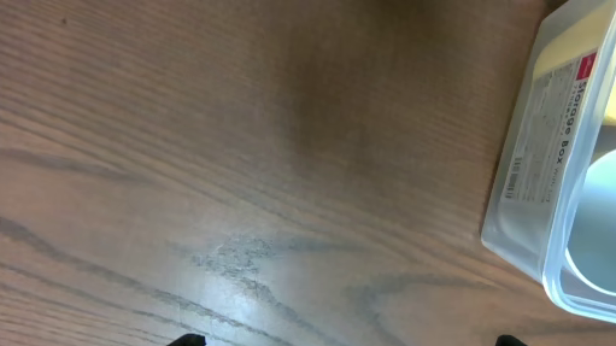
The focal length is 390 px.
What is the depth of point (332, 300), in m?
0.273
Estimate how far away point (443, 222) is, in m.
0.274
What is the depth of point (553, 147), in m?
0.195
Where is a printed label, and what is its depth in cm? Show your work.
Position in the image: (547, 130)
Opposite edges: (528, 201), (566, 64)
Size in pixels = √((566 − 528)² + (201 − 64)²) = 142 px
Real size ≈ 7.5 cm
Depth = focal length × real size / size in pixels = 390 × 7.5 / 142 = 20.6 cm
